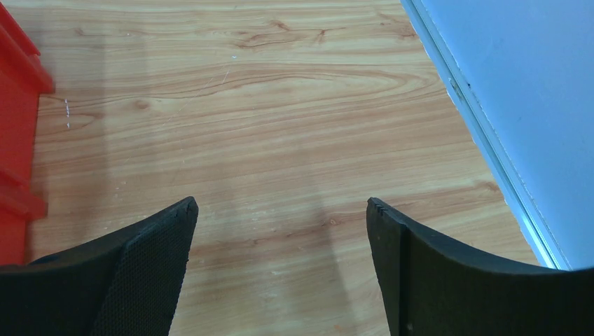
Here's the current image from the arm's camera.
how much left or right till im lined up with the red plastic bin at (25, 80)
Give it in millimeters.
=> left: 164 mm
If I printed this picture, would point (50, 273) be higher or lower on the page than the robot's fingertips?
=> lower
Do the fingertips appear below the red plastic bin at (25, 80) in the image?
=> yes
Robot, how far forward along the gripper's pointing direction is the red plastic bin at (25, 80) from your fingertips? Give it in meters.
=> 0.08 m
